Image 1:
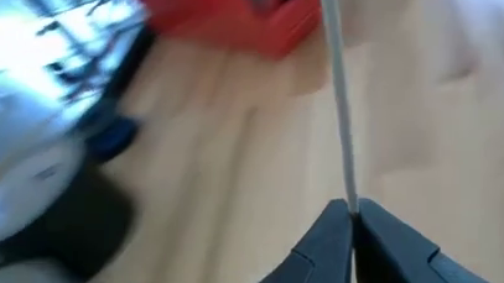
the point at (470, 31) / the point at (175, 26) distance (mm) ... 365
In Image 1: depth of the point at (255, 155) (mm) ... 351
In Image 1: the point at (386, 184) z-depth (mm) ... 271
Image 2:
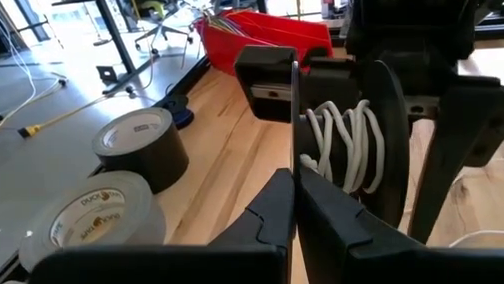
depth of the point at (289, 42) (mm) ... 590
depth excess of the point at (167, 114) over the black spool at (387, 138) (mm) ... 312
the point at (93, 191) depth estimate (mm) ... 378
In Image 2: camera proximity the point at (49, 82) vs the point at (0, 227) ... point at (0, 227)
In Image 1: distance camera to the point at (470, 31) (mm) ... 339
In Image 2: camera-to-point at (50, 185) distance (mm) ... 1875
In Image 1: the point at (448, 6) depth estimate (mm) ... 375
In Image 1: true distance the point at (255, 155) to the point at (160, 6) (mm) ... 280
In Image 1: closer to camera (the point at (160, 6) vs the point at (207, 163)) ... point at (207, 163)
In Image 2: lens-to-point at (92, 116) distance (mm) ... 2511
